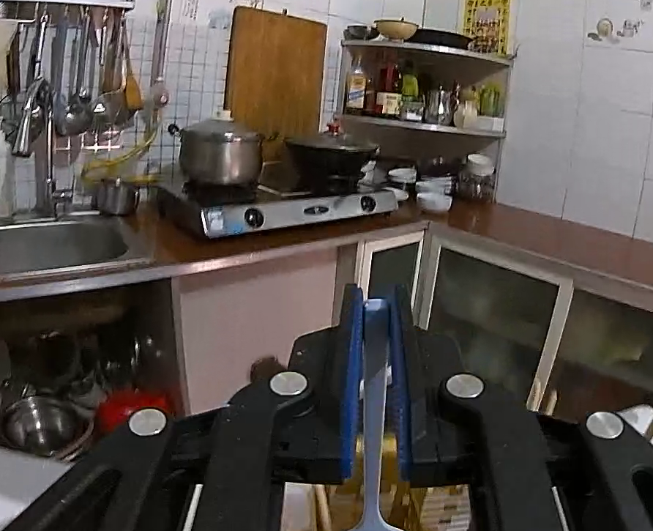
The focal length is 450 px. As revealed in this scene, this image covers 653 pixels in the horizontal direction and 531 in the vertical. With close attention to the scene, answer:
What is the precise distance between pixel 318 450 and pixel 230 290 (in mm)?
1109

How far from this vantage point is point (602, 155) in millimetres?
1519

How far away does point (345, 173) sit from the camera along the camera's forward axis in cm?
145.6

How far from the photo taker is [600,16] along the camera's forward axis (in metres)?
1.360

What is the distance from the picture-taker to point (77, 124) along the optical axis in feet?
3.686

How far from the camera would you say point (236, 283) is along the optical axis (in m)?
1.158

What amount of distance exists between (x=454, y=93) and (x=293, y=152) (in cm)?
80.8

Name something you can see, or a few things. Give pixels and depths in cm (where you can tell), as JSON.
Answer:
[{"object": "sink", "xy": [42, 244], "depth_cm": 97.1}, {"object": "pale blue spoon", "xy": [372, 452]}]

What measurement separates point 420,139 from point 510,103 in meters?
0.466

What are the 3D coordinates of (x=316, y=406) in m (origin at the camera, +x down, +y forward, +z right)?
(0.027, 0.084, -0.002)

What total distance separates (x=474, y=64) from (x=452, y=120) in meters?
0.292

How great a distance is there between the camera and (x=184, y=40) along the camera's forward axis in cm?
133.6

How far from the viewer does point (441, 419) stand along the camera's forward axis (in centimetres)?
8.1

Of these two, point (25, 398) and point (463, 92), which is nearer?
point (25, 398)

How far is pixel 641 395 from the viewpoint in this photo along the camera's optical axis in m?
1.093

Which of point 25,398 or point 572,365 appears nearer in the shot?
point 25,398

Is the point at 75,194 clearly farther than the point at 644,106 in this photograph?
No

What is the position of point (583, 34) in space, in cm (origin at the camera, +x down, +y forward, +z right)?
(-90.9, 144.0, 103.7)
